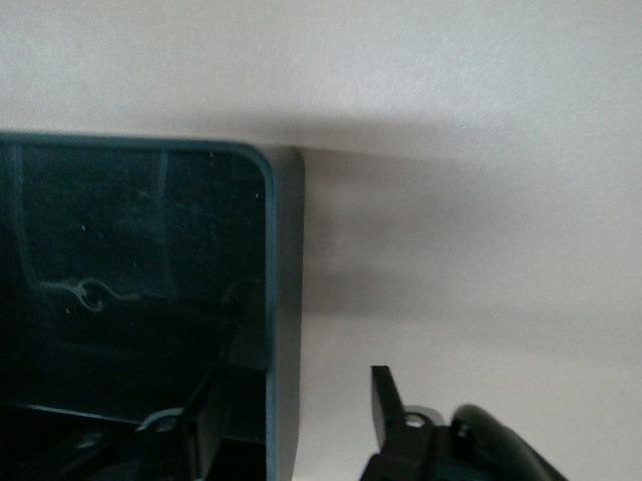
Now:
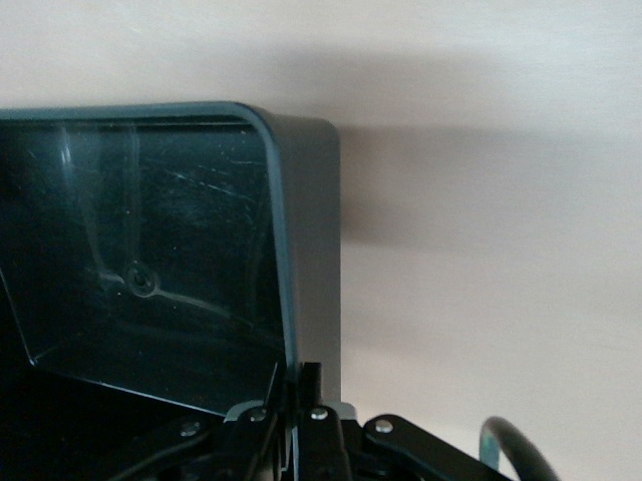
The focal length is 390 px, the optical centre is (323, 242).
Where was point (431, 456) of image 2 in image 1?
on the gripper
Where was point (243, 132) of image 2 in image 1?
moved
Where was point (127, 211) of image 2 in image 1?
moved
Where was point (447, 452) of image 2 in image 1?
on the gripper
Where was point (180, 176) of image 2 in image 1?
moved
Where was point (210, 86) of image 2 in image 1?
out of view
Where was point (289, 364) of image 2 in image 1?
on the gripper
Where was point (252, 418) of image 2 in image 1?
on the gripper
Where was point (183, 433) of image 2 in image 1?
on the gripper
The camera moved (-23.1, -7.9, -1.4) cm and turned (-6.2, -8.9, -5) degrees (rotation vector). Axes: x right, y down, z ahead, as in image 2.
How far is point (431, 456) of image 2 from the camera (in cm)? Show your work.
In image 1: it moves with the camera, so can't triangulate
Estimated depth ≈ 9.6 cm
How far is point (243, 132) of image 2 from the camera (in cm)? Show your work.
In image 1: it moved, so can't triangulate
Estimated depth ≈ 21.0 cm
